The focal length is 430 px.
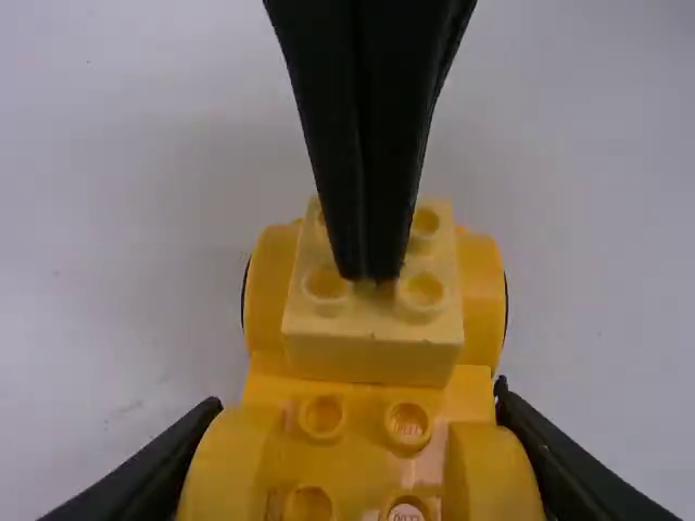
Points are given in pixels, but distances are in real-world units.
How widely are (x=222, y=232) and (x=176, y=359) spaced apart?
4.5 centimetres

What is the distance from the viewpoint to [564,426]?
10.2 centimetres

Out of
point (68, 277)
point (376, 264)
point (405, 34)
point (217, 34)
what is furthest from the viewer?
point (217, 34)

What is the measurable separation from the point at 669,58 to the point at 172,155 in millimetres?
237

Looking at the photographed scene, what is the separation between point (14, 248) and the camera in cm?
13.5

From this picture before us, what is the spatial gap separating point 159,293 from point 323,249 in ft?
0.228

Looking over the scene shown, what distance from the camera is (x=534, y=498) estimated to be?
0.055 meters

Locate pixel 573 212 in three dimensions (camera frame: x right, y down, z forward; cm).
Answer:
(7.4, -1.8, 14.4)

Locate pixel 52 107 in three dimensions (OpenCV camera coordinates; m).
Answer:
(-0.132, -0.068, 0.182)

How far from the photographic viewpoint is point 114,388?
108 mm

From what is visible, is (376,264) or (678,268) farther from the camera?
(678,268)

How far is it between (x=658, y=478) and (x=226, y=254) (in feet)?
0.415

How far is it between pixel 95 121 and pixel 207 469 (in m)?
0.169

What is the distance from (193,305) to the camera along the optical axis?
0.122 metres

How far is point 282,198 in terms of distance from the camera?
148 millimetres

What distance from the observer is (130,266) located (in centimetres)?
13.1

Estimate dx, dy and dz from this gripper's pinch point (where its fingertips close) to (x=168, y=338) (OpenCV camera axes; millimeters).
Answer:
(-52, -14, 21)

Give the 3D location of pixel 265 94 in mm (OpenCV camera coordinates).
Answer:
(-41, -75, 187)

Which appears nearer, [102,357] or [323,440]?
[323,440]

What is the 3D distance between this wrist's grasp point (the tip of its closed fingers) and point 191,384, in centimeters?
4.5

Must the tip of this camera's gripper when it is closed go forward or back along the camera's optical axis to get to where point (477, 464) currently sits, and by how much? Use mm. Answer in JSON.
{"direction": "back", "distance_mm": 27}

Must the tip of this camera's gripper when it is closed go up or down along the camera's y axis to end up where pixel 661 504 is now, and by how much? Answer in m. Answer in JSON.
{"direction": "down", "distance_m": 0.018}

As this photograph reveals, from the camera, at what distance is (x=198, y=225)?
0.141 m

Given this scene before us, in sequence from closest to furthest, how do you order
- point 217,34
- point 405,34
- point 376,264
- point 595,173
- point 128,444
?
point 405,34 → point 376,264 → point 128,444 → point 595,173 → point 217,34

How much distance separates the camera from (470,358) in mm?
85

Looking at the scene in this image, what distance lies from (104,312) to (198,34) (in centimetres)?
17.0

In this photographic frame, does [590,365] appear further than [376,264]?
Yes
